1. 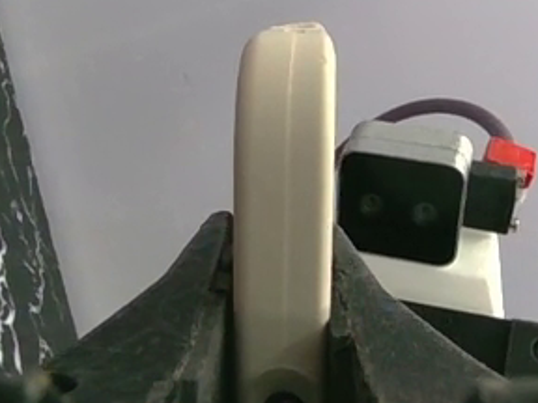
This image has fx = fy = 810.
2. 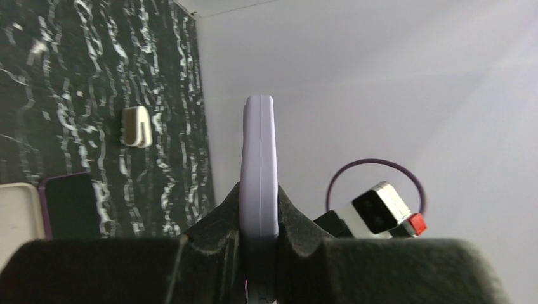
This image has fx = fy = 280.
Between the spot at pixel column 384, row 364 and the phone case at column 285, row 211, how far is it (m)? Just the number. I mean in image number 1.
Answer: 0.024
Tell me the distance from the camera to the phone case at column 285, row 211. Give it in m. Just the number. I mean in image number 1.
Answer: 0.100
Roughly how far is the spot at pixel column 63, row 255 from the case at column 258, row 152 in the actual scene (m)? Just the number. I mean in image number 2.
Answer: 0.074
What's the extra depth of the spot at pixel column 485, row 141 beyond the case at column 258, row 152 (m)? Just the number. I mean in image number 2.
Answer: 0.537
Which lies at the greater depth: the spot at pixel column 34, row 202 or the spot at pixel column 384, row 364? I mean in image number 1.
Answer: spot at pixel column 34, row 202
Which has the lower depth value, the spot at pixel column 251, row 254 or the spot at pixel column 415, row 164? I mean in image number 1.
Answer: spot at pixel column 251, row 254
